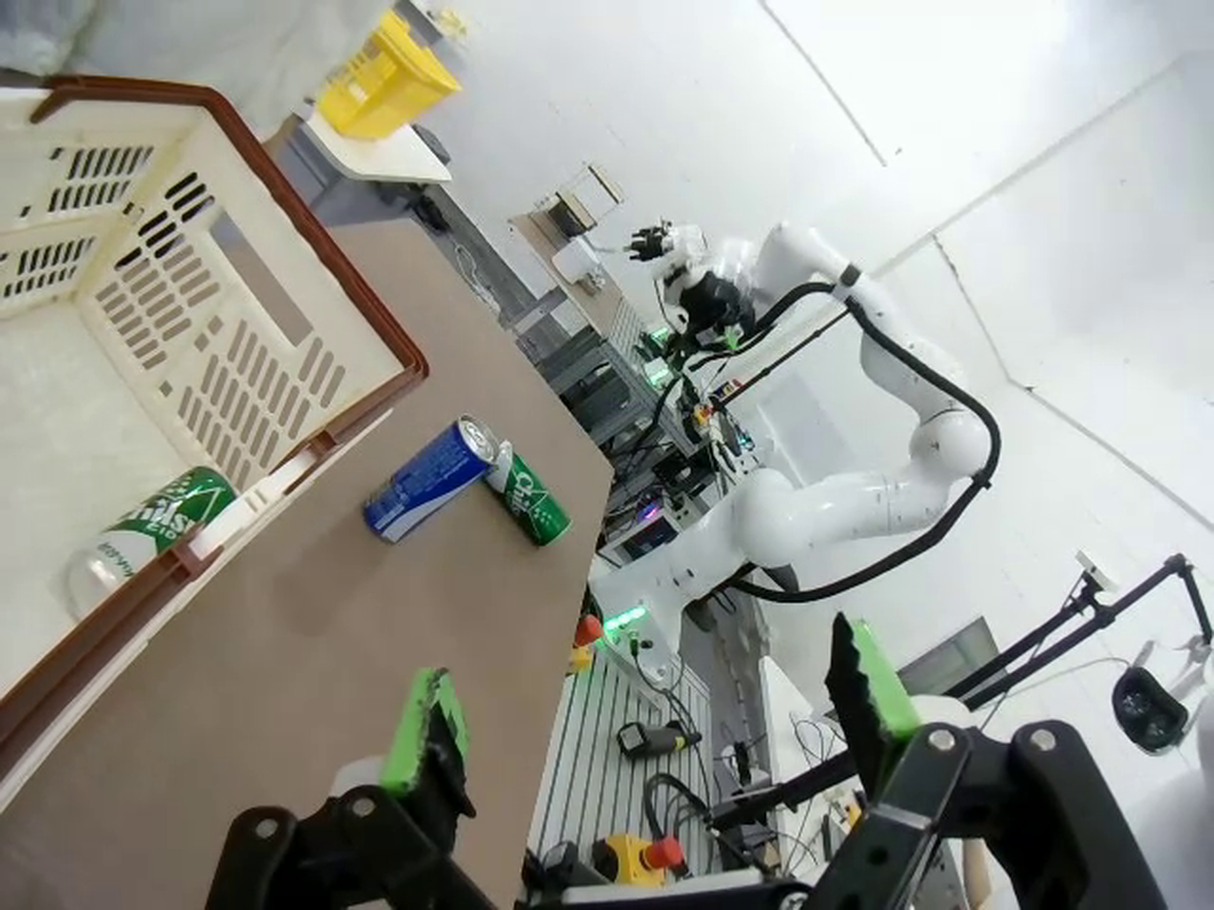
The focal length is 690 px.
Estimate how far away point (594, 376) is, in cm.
302.7
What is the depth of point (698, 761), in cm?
116.0
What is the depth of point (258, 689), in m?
0.397
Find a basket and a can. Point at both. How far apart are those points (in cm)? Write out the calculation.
Basket: at (145, 364), depth ≈ 42.1 cm
Can: at (461, 454), depth ≈ 56.1 cm
Offset in the image plane ≈ 22.8 cm
Depth offset = 56.1 - 42.1 = 14.0 cm
Total distance = sqrt(offset in the image plane^2 + depth offset^2) = sqrt(22.8^2 + 14.0^2) = 26.8 cm
